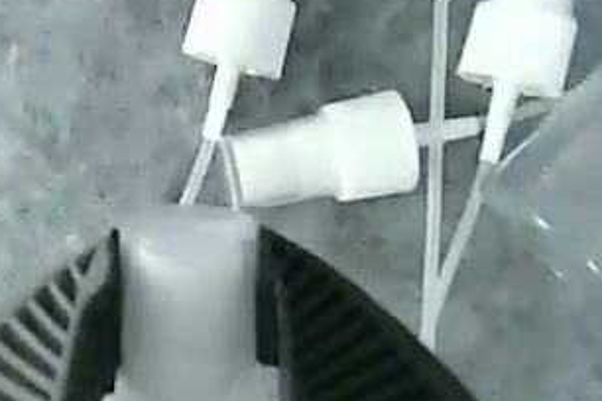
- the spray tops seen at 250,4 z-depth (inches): 7.2
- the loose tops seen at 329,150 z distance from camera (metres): 0.182
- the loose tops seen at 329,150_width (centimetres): 1.8
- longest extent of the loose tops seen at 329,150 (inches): 1.5
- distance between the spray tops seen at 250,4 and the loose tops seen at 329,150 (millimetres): 34
